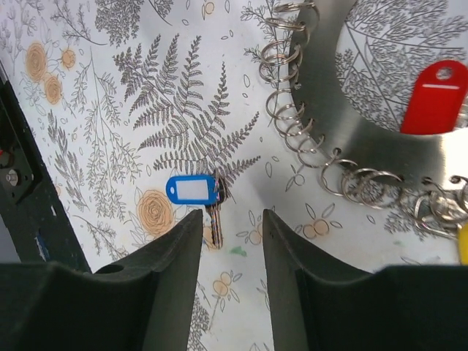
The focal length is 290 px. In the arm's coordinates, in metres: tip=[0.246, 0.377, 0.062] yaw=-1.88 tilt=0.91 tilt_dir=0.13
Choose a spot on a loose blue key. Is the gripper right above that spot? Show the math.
Loose blue key: pixel (194, 190)
Going straight down, the gripper lands at: (265, 203)
Offset right in the image ~ -0.056 m
Offset up in the image ~ 0.006 m
Image right, in the arm's axes = (cos(yaw), sin(yaw)) = (cos(-1.88), sin(-1.88)) = (-0.304, -0.953)
Image up, in the arm's axes = (-sin(yaw), cos(yaw)) = (0.953, -0.304)
Move = offset right * image right + offset up * image up = -0.056 * (-0.304, -0.953) + 0.006 * (0.953, -0.304) = (0.023, 0.052) m
New position = tip + move = (0.246, 0.377) + (0.023, 0.052) = (0.269, 0.429) m
Distance to move = sqrt(0.023**2 + 0.052**2) = 0.057 m
Lined up (within 0.02 m)? 0.057 >= 0.02, so no
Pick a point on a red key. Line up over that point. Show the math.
Red key: pixel (435, 99)
Going straight down, the gripper lands at: (265, 203)
Offset right in the image ~ 0.090 m
Offset up in the image ~ 0.059 m
Image right, in the arm's axes = (cos(yaw), sin(yaw)) = (cos(-1.88), sin(-1.88)) = (-0.304, -0.953)
Image up, in the arm's axes = (-sin(yaw), cos(yaw)) = (0.953, -0.304)
Move = offset right * image right + offset up * image up = 0.090 * (-0.304, -0.953) + 0.059 * (0.953, -0.304) = (0.029, -0.104) m
New position = tip + move = (0.246, 0.377) + (0.029, -0.104) = (0.275, 0.273) m
Distance to move = sqrt(0.029**2 + (-0.104)**2) = 0.108 m
Already lined up (within 0.02 m)? 0.108 >= 0.02, so no
